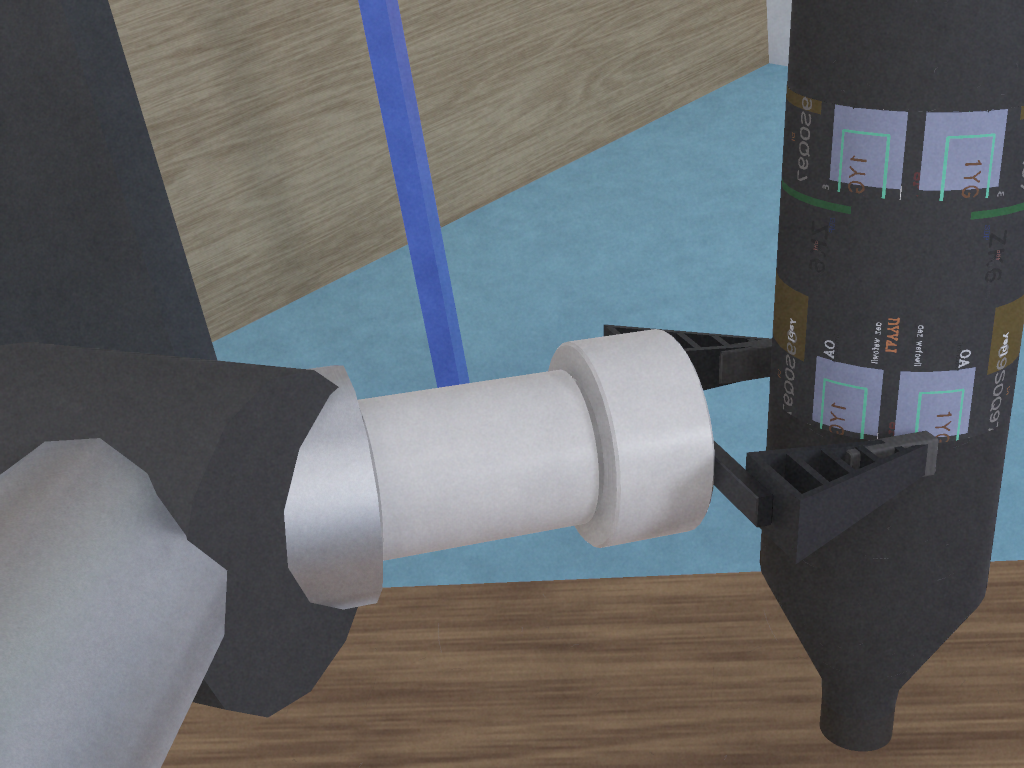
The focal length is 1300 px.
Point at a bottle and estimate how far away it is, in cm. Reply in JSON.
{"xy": [897, 321], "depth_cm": 43.6}
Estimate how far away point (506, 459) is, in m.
0.423
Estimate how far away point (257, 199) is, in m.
2.822
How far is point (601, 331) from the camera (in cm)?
264.9
